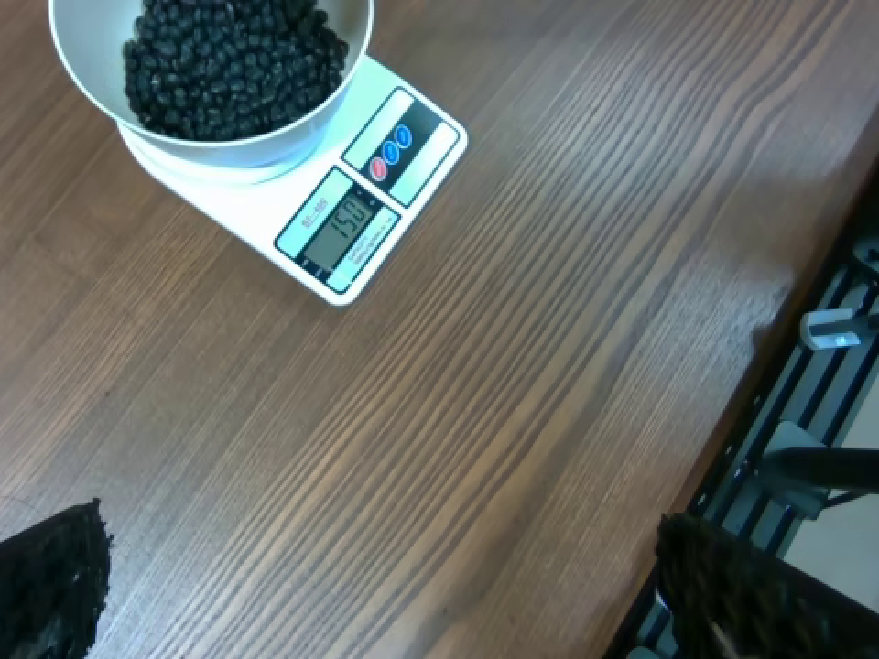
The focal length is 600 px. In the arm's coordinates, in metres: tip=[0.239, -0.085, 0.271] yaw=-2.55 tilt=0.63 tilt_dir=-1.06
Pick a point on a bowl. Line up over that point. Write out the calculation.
Bowl: pixel (92, 61)
Where the gripper would land: (367, 459)
Offset right in the picture: about -0.156 m
Offset up in the picture: about 0.217 m
Picture right, in the arm's axes = (cos(yaw), sin(yaw)) = (cos(-2.55), sin(-2.55)) = (-0.830, -0.558)
Picture up, in the arm's axes = (-sin(yaw), cos(yaw)) = (0.558, -0.830)
Move = offset right * picture right + offset up * picture up = -0.156 * (-0.830, -0.558) + 0.217 * (0.558, -0.830) = (0.251, -0.093) m
Goal = tip + move = (0.239, -0.085) + (0.251, -0.093) = (0.490, -0.178) m
Distance to move = sqrt(0.251^2 + (-0.093)^2) = 0.268 m
Lined up to begin with (within 0.02 m)? 0.268 >= 0.02, so no
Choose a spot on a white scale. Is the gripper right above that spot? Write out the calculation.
White scale: pixel (325, 218)
Where the gripper would land: (367, 459)
Offset right in the picture: about -0.030 m
Offset up in the picture: about 0.151 m
Picture right, in the arm's axes = (cos(yaw), sin(yaw)) = (cos(-2.55), sin(-2.55)) = (-0.830, -0.558)
Picture up, in the arm's axes = (-sin(yaw), cos(yaw)) = (0.558, -0.830)
Move = offset right * picture right + offset up * picture up = -0.030 * (-0.830, -0.558) + 0.151 * (0.558, -0.830) = (0.109, -0.109) m
Goal = tip + move = (0.239, -0.085) + (0.109, -0.109) = (0.348, -0.194) m
Distance to move = sqrt(0.109^2 + (-0.109)^2) = 0.154 m
Lined up (within 0.02 m)? 0.154 >= 0.02, so no
